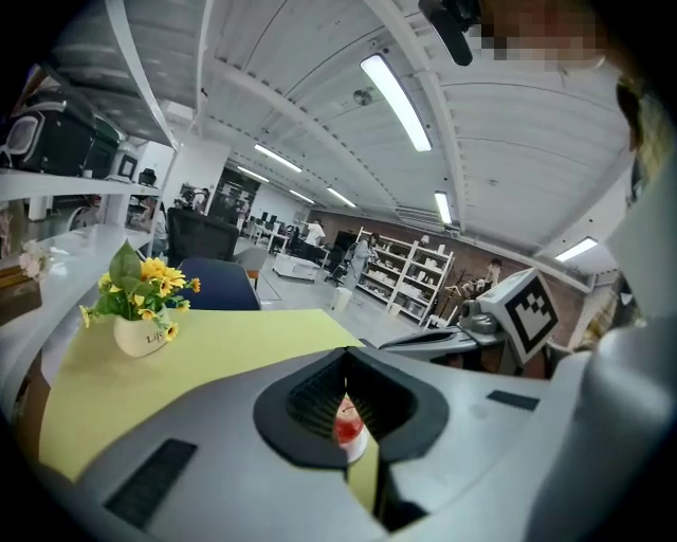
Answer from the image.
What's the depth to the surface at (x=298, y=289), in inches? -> approximately 118.9 in
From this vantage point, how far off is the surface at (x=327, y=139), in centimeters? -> approximately 231.8 cm
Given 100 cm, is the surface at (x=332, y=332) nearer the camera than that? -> yes
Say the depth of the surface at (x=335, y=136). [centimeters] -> approximately 233.9 cm
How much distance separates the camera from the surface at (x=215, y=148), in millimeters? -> approximately 3208 mm
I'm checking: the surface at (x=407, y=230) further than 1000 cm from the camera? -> no
